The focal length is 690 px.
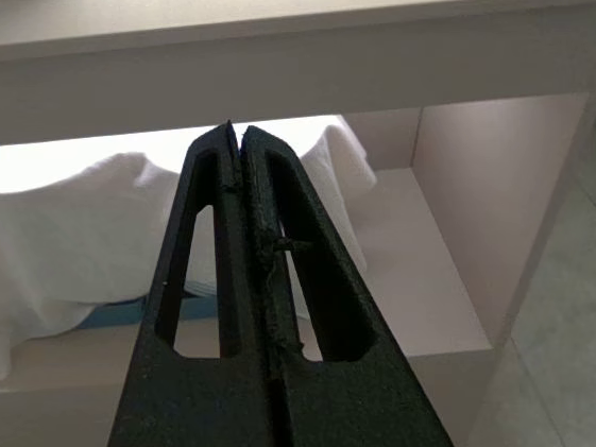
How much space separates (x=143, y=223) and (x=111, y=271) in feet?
0.270

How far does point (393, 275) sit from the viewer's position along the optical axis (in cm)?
99.3

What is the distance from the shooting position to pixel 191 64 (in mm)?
533

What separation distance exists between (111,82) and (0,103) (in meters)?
0.092

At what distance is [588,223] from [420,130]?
0.733m

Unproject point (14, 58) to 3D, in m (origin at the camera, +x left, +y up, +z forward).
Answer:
(0.216, 0.125, 0.495)

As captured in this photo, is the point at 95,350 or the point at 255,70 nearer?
the point at 255,70

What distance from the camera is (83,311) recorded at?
33.77 inches

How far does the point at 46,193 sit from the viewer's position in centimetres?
74.7

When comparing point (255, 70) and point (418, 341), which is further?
point (418, 341)

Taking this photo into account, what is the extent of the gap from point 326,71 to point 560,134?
0.866ft

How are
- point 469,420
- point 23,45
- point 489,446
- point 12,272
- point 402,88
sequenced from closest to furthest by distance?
1. point 23,45
2. point 402,88
3. point 12,272
4. point 469,420
5. point 489,446

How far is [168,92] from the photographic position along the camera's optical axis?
551 millimetres

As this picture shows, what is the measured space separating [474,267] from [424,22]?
0.468 metres

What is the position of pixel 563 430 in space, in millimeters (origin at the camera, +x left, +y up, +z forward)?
(-455, -361, 1321)

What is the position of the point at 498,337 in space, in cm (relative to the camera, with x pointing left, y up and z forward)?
(-23.9, -13.8, 90.7)

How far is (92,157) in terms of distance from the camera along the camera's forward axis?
0.763 m

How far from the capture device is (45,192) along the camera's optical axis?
0.746 meters

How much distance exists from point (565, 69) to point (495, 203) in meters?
0.263

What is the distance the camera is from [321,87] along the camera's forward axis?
0.579 metres

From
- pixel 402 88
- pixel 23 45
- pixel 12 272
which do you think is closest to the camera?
pixel 23 45

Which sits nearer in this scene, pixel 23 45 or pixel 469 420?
pixel 23 45

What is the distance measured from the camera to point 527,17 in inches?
22.34
